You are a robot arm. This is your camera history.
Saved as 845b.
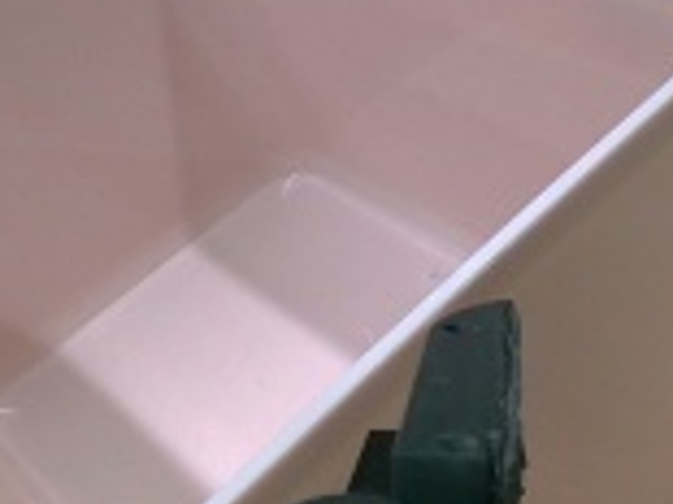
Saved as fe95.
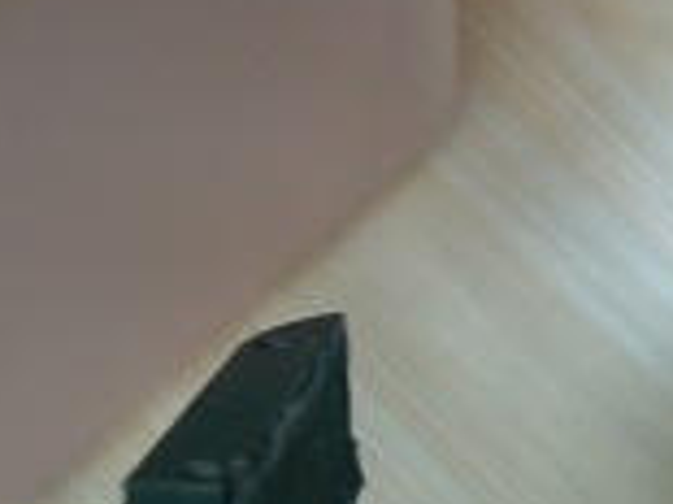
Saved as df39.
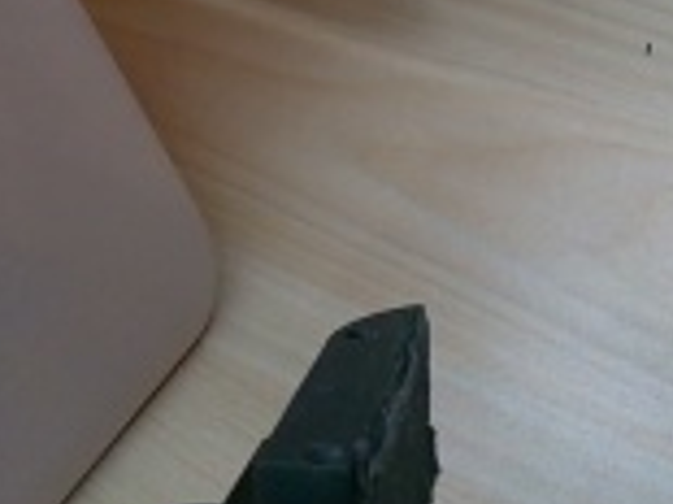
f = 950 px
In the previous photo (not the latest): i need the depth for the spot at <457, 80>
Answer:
The camera sees the spot at <457, 80> at a depth of 21.8 centimetres.
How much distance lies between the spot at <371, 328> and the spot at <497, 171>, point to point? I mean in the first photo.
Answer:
The distance of the spot at <371, 328> from the spot at <497, 171> is about 6.8 centimetres.
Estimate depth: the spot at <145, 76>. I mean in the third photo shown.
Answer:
The spot at <145, 76> appears at a camera distance of 23.6 centimetres.
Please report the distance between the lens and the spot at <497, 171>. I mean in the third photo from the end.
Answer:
In camera coordinates, the spot at <497, 171> has a depth of 25.9 centimetres.
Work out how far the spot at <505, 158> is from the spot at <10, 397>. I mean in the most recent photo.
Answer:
The distance from the spot at <505, 158> to the spot at <10, 397> is 10.2 centimetres.
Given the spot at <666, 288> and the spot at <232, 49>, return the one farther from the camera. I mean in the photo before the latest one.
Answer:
Comparing the spot at <666, 288> with the spot at <232, 49>, the object at greater depth is the spot at <666, 288>.
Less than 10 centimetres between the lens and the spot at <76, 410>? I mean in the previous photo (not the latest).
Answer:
no
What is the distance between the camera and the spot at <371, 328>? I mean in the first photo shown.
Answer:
The estimated depth of the spot at <371, 328> from the camera is 29.7 centimetres.
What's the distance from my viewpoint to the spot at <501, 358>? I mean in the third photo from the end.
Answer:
The distance between the lens and the spot at <501, 358> is 8.8 centimetres.
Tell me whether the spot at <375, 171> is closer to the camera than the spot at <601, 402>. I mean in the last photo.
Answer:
no
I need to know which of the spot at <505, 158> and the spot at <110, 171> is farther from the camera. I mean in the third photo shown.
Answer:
Of the pair the spot at <505, 158> and the spot at <110, 171>, the one farther out is the spot at <505, 158>.
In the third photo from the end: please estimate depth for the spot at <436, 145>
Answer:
The z-distance from the camera to the spot at <436, 145> is 27.6 centimetres.
